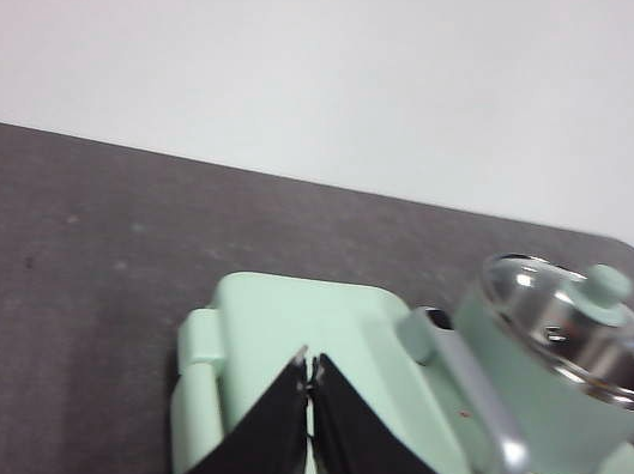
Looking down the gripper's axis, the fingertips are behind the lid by 0.25 meters.
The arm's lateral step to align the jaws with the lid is 0.18 meters to the right.
